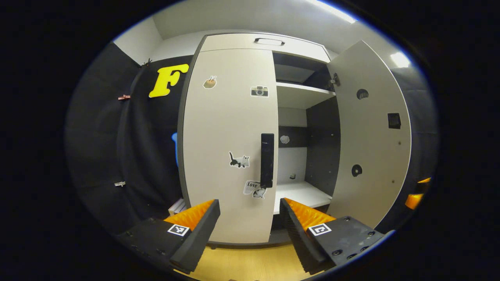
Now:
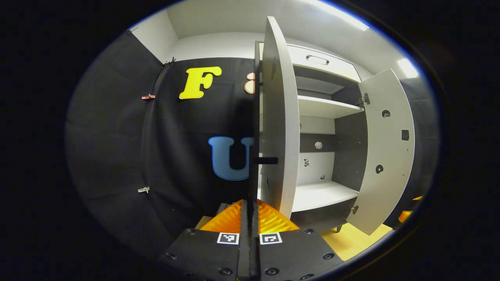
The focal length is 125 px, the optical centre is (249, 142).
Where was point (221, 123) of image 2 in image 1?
hidden
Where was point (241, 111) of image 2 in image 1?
hidden
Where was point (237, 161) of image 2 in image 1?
hidden
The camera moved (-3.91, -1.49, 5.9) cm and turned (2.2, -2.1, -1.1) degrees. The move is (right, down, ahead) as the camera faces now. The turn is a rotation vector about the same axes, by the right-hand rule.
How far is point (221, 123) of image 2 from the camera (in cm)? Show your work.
Same point in image 1: hidden, so can't triangulate
Depth by eye ~ 69.0 cm
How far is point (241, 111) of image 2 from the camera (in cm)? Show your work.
Same point in image 1: hidden, so can't triangulate
Depth by eye ~ 70.4 cm
